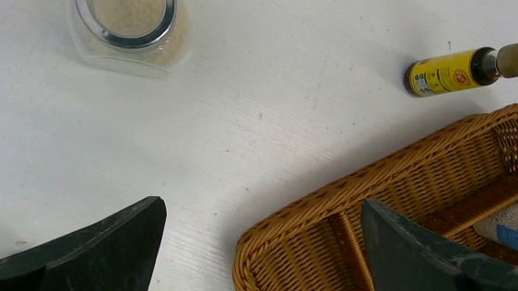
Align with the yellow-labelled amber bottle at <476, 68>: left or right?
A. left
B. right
B. right

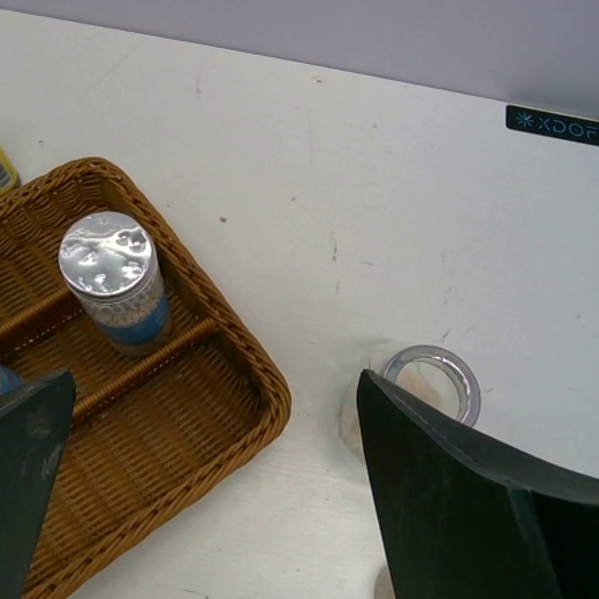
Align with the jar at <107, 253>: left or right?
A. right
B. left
B. left

